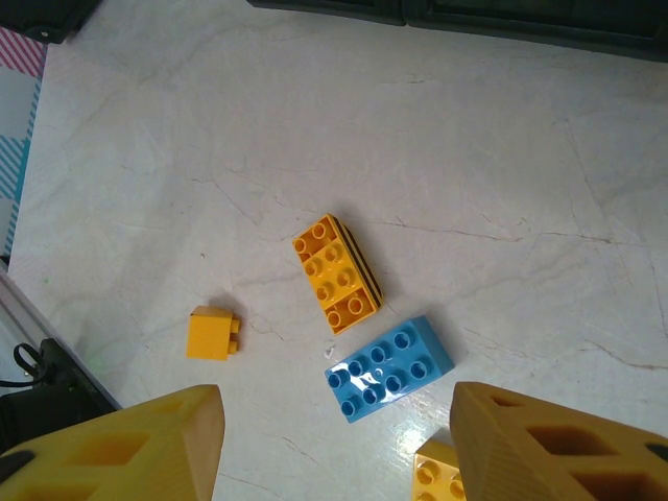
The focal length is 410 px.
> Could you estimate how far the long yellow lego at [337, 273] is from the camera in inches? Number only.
8.9
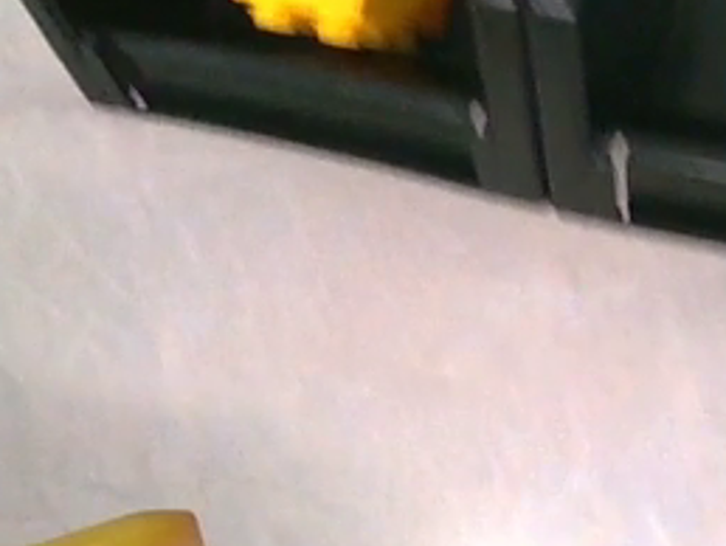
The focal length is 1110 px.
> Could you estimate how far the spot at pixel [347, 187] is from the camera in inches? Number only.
11.3
